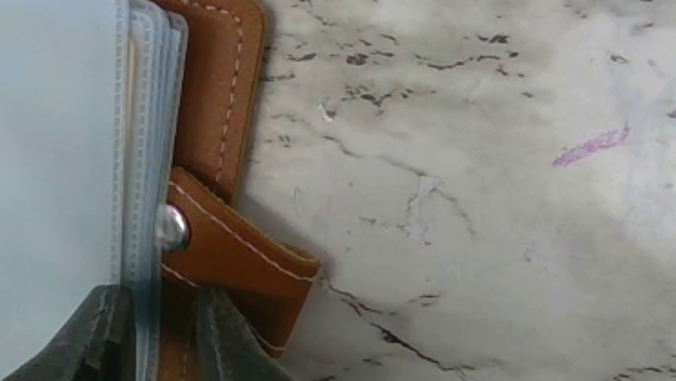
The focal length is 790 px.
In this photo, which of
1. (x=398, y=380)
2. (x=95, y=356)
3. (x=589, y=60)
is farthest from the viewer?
(x=398, y=380)

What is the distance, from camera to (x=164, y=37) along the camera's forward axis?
12.6 centimetres

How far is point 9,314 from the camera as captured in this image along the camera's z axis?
0.153 metres

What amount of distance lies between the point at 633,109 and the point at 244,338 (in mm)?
66

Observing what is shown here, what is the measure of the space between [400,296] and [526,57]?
45mm

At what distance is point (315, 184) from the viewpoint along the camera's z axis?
140mm

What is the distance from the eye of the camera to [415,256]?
13.9 cm

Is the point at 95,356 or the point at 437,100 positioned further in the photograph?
the point at 437,100

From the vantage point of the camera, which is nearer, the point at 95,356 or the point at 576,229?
the point at 95,356

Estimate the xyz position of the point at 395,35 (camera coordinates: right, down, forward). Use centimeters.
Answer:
(0.8, -2.5, 13.0)

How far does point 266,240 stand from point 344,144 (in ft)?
0.071

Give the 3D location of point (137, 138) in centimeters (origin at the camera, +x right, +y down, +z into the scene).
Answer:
(-3.5, -0.9, 13.2)

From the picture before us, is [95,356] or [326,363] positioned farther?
[326,363]

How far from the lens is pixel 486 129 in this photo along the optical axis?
13.0 centimetres

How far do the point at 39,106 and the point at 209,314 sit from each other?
4.9cm

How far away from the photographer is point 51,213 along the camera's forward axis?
14.2cm

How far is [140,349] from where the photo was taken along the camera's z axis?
14.9 centimetres

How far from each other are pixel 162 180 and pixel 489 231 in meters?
0.056

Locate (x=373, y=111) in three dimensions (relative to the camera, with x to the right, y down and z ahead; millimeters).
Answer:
(5, -13, 134)

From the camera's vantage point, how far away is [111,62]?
12.8 cm

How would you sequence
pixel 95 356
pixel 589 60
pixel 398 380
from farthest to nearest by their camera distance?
1. pixel 398 380
2. pixel 589 60
3. pixel 95 356

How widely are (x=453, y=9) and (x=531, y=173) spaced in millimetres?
28

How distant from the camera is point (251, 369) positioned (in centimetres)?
9.9
